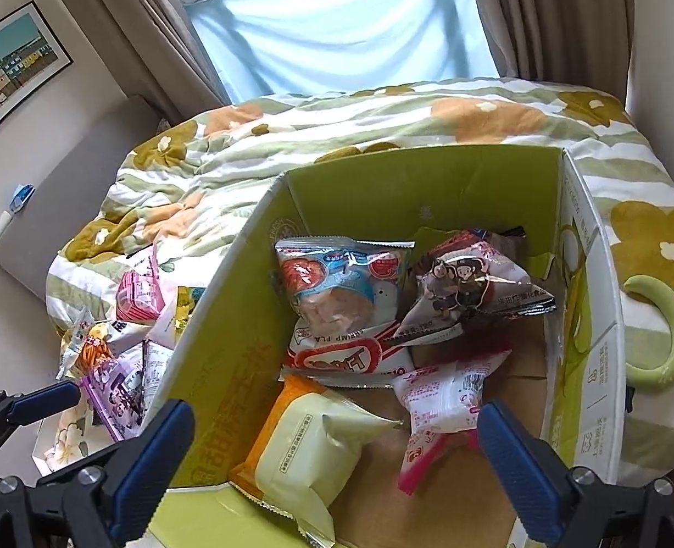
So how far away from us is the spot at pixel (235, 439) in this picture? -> Looks like 0.239 metres.
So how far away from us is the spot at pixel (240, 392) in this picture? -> Looks like 0.249 metres.
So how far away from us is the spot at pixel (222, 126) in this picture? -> Looks like 1.223 metres.
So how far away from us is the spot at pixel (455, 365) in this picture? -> Looks like 0.217 metres.
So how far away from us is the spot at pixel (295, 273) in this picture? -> Looks like 0.267 metres.
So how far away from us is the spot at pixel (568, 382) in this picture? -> Looks like 0.159 metres.
